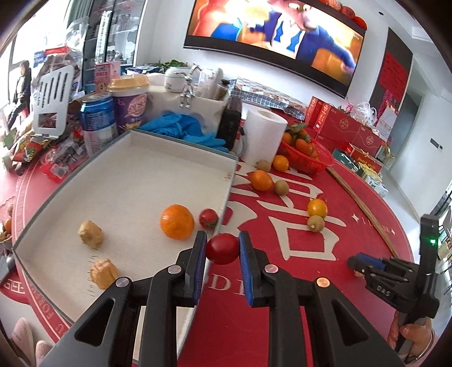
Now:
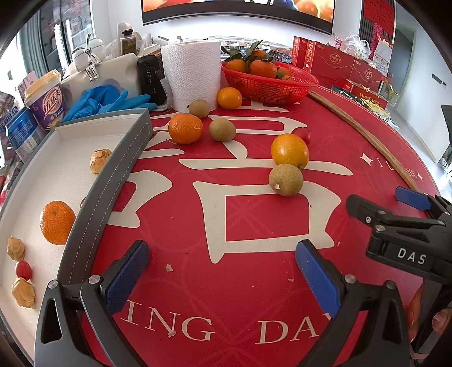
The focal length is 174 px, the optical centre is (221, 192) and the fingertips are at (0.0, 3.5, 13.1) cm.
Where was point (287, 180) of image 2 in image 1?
[318, 224]
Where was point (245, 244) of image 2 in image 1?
[298, 252]
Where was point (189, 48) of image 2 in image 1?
[269, 123]
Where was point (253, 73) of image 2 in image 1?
[297, 149]
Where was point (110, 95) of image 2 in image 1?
[195, 127]
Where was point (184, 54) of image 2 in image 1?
[265, 125]
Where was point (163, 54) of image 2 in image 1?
[249, 117]
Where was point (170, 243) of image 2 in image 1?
[262, 247]
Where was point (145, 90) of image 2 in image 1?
[220, 134]
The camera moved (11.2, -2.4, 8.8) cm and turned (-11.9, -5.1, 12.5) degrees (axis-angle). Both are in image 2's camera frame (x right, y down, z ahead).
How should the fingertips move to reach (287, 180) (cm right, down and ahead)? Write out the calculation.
In image 1: (318, 224)
Lens distortion: too large to triangulate
Depth by eye ~ 12.0 cm
Right of the camera ~ 4.8 cm
Down from the camera ~ -0.9 cm
Offset = (right, down, depth) - fingertips = (4.8, -0.9, 12.0) - (0.0, 3.5, 13.1) = (4.8, -4.4, -1.1) cm
Between the fingers? no
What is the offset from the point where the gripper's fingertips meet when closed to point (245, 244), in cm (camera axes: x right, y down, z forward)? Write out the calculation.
In image 1: (298, 252)
Lens distortion: too large to triangulate
Depth by eye ~ 11.3 cm
Right of the camera = (x - centre x) * depth / focal length = (245 - 221) * 11.3 / 174 = 1.6 cm
Down from the camera = (y - centre y) * depth / focal length = (244 - 192) * 11.3 / 174 = 3.4 cm
Offset = (right, down, depth) - fingertips = (1.6, 3.4, 11.3) - (0.0, 3.5, 13.1) = (1.6, -0.1, -1.8) cm
Between the fingers? yes
